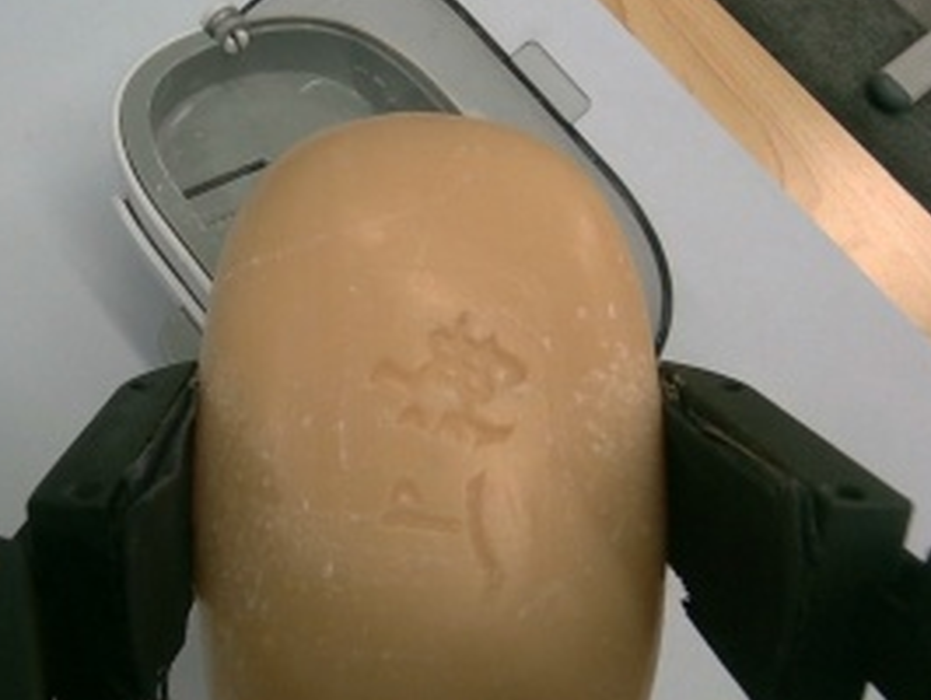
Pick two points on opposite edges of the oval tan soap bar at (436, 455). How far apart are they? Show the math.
Actual size: about 5.2 cm
Edges: (197, 455), (659, 455)
Size in pixels = 659 - 197 = 462 px
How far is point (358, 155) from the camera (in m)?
0.09
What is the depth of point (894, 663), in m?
0.07
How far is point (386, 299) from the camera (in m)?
0.08
